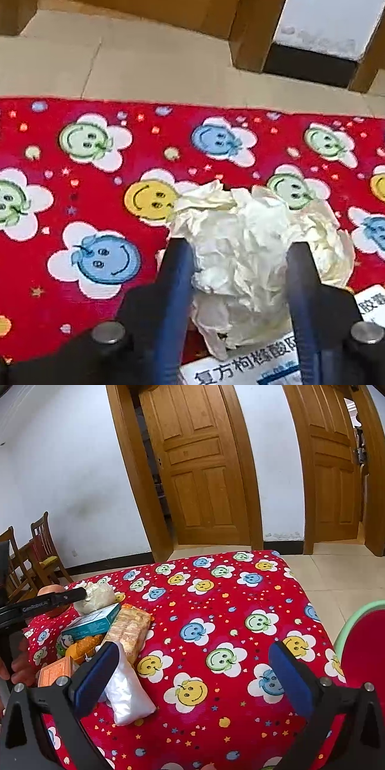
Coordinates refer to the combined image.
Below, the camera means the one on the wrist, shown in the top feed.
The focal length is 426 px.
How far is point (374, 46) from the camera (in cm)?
151.0
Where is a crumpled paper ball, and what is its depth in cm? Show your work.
Pixel: (255, 237)
Endpoints: (241, 188), (288, 332)
Apparent size = √((288 − 241)² + (332 − 188)²) = 151 px
Real size ≈ 5.2 cm
Distance from the camera = focal length × real size ÷ apparent size = 426 × 5.2 ÷ 151 = 14.7 cm
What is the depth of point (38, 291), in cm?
14.3
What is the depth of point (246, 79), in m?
1.46
